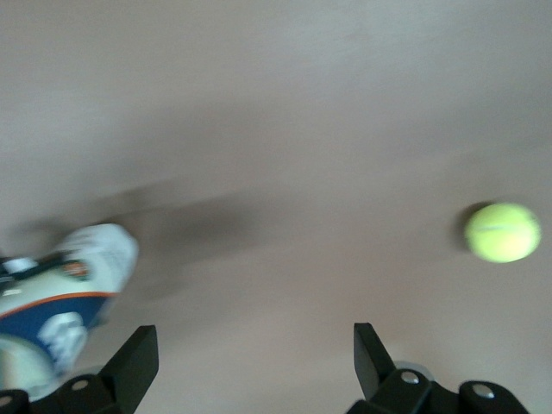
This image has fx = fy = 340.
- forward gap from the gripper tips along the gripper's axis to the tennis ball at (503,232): 207 mm
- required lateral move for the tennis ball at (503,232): Right
